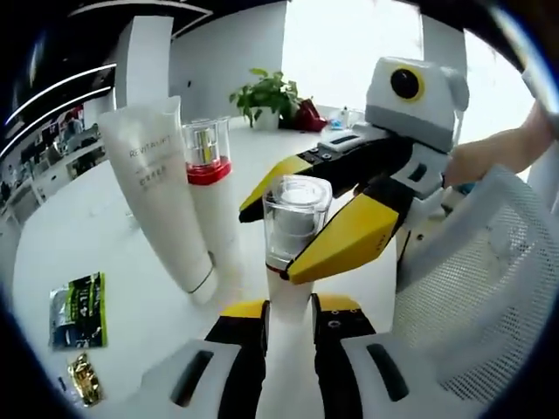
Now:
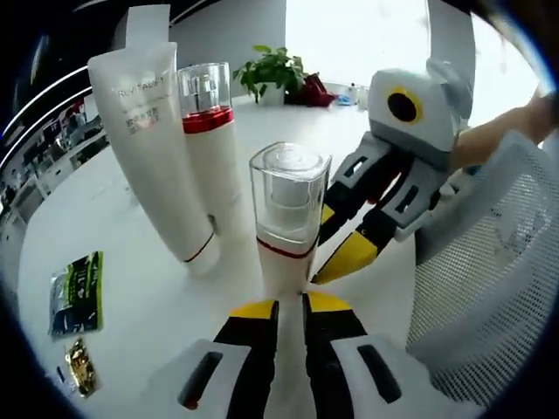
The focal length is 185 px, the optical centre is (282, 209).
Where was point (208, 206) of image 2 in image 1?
[208, 246]
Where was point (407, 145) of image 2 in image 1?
moved
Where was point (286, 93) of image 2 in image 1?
[281, 118]
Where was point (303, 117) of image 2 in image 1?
[296, 142]
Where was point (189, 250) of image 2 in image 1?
[192, 283]
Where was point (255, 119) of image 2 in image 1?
[250, 144]
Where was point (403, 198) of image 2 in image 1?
moved
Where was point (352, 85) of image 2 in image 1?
[344, 108]
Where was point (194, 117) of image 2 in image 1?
[197, 169]
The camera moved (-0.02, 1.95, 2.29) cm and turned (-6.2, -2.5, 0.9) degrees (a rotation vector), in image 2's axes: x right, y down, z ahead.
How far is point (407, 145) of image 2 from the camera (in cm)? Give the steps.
Same point in image 1: it moved, so can't triangulate
Depth by eye ~ 11.3 cm
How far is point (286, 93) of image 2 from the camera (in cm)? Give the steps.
Same point in image 1: (281, 118)
Lens distortion: too large to triangulate
Depth by eye ~ 85.0 cm
